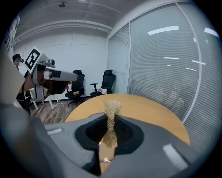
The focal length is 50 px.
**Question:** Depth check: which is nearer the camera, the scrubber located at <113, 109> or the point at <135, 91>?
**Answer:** The scrubber located at <113, 109>.

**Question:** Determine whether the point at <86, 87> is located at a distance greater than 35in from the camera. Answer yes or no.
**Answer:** Yes.

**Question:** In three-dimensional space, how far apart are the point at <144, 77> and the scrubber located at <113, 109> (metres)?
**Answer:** Approx. 0.886m.

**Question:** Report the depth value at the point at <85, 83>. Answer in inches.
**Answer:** Approx. 73.1in.

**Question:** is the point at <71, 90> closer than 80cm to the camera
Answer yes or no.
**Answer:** No.

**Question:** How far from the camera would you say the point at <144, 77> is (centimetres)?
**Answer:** Approx. 77.0cm.

